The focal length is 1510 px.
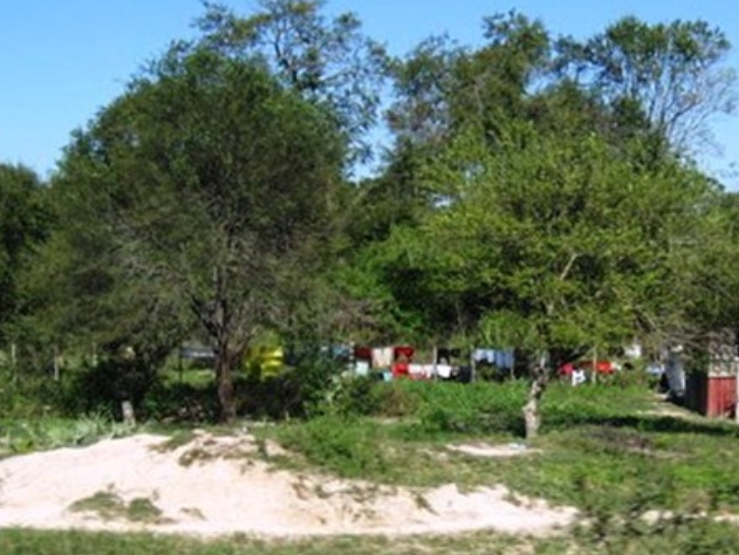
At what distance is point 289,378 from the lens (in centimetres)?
4324

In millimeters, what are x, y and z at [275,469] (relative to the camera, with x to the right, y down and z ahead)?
(-1383, 2842, 22493)

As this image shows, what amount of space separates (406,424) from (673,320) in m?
6.62

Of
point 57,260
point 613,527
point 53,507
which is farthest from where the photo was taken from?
point 57,260

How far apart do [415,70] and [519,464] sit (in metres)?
55.2

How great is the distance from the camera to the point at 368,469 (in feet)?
75.5

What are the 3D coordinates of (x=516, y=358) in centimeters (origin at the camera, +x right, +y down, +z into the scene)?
(574, 317, 5923)

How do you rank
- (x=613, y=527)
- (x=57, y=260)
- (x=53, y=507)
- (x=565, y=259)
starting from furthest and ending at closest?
(x=57, y=260) → (x=565, y=259) → (x=53, y=507) → (x=613, y=527)

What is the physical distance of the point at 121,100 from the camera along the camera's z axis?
163 ft

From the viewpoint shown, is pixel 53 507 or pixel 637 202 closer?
pixel 53 507

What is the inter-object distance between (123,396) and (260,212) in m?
6.34

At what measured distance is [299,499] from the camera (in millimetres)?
21802

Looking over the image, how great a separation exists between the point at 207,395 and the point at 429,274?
31.7ft

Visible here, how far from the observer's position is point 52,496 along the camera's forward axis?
2248 cm

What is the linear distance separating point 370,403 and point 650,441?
1219cm

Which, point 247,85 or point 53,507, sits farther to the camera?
point 247,85

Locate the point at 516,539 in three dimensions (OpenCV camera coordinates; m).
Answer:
(1.91, 3.44, 19.67)

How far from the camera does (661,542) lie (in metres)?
13.0

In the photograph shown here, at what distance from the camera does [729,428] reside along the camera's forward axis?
38254mm

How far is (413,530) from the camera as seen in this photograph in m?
21.1

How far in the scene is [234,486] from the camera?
22.0 meters

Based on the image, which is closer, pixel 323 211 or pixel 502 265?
pixel 502 265

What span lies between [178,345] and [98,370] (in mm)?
3409
